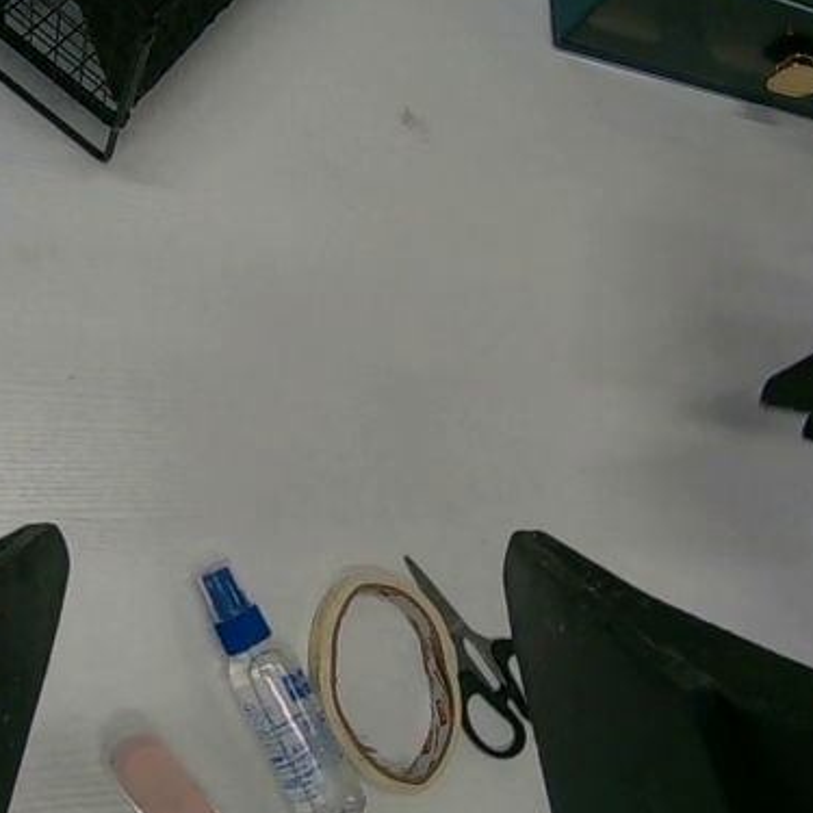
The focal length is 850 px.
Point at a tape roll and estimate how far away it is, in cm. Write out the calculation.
Pixel: (380, 584)
Edge pixels: (344, 575), (435, 782)
Size in pixels = sqrt((435 - 344)**2 + (782 - 575)**2) = 226 px
True size ~ 10.9 cm
Distance from the camera = focal length * true size / size in pixels = 850 * 10.9 / 226 = 41.0 cm
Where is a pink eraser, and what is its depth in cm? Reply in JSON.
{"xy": [155, 779], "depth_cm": 34.2}
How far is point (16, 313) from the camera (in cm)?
39.2
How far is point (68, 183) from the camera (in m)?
0.412
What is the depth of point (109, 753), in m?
0.372
